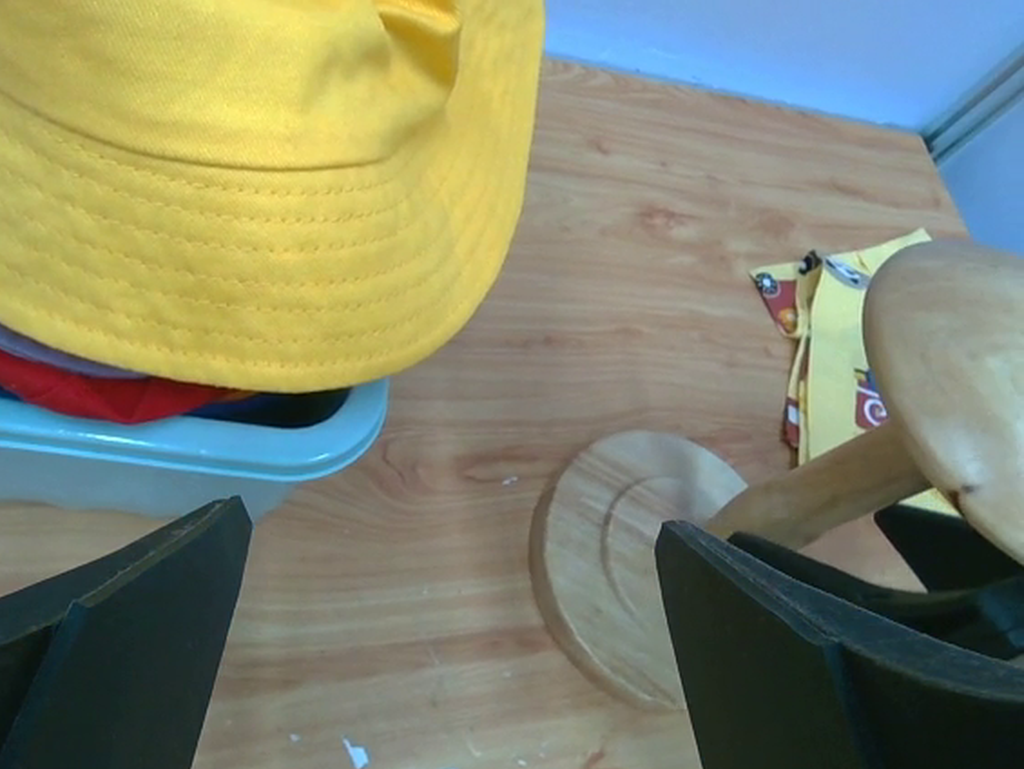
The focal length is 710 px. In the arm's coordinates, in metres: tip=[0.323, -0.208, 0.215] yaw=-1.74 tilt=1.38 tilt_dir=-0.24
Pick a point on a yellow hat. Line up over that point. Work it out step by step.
Yellow hat: pixel (240, 193)
Spot straight below the gripper: (309, 679)
Gap right in the picture ≈ -0.054 m
Gap up in the picture ≈ 0.063 m
Picture right, in the arm's axes = (cos(yaw), sin(yaw)) = (cos(-1.74), sin(-1.74)) = (-0.168, -0.986)
Picture up, in the arm's axes = (-sin(yaw), cos(yaw)) = (0.986, -0.168)
Move = gap right × picture right + gap up × picture up = -0.054 × (-0.168, -0.986) + 0.063 × (0.986, -0.168) = (0.071, 0.043) m
Target = tip + move = (0.323, -0.208) + (0.071, 0.043) = (0.394, -0.165) m
Length of the move = √(0.071² + 0.043²) = 0.083 m
Lined up to begin with (within 0.02 m)? 0.083 ≥ 0.02, so no
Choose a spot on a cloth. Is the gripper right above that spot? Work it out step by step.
Cloth: pixel (127, 401)
Spot straight below the gripper: (309, 679)
Gap right in the picture ≈ -0.074 m
Gap up in the picture ≈ 0.038 m
Picture right, in the arm's axes = (cos(yaw), sin(yaw)) = (cos(-1.74), sin(-1.74)) = (-0.168, -0.986)
Picture up, in the arm's axes = (-sin(yaw), cos(yaw)) = (0.986, -0.168)
Move = gap right × picture right + gap up × picture up = -0.074 × (-0.168, -0.986) + 0.038 × (0.986, -0.168) = (0.050, 0.067) m
Target = tip + move = (0.323, -0.208) + (0.050, 0.067) = (0.373, -0.141) m
Length of the move = √(0.050² + 0.067²) = 0.084 m
Lined up (within 0.02 m)? 0.084 ≥ 0.02, so no
